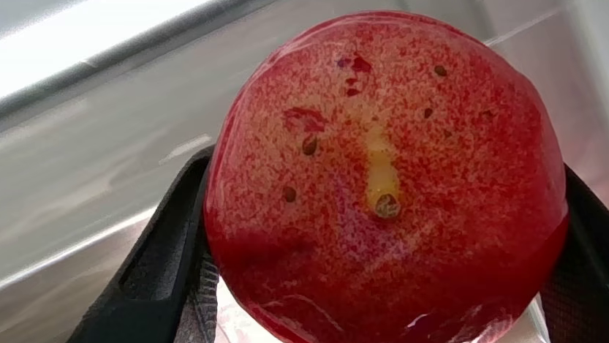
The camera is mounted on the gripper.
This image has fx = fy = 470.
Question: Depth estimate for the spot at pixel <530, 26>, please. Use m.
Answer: 0.184

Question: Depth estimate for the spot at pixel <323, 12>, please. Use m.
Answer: 0.226

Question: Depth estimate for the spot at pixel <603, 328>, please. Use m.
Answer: 0.075

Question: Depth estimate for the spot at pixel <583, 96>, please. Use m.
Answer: 0.175

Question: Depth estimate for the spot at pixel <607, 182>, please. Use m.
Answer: 0.181

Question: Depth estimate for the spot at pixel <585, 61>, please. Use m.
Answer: 0.168

